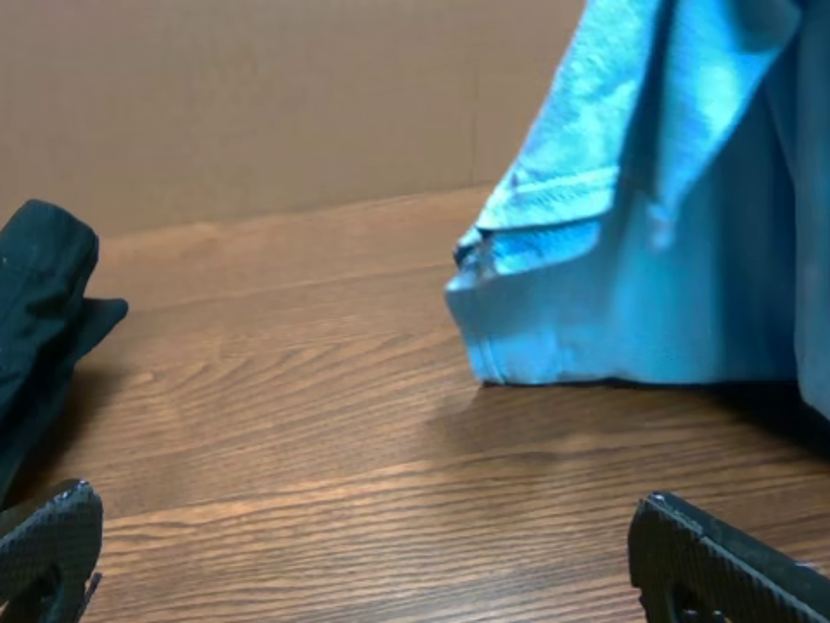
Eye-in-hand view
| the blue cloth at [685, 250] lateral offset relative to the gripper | 0.16 m right |
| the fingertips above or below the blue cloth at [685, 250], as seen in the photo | below |
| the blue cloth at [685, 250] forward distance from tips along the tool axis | 0.20 m |
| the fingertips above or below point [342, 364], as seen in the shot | below |
